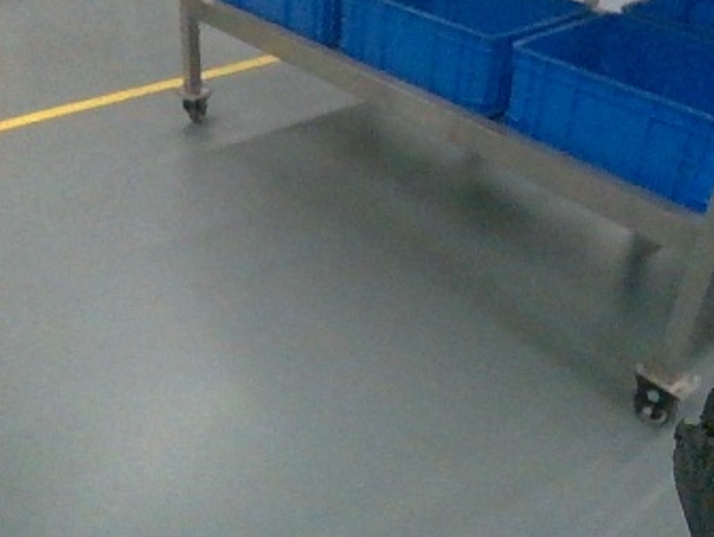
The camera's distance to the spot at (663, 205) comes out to 142 cm.
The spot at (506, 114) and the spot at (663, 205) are 36 cm apart.
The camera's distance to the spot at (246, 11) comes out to 210 cm.
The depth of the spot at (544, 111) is 156 cm.
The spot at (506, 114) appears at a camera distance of 164 cm.
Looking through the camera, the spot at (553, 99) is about 153 cm away.
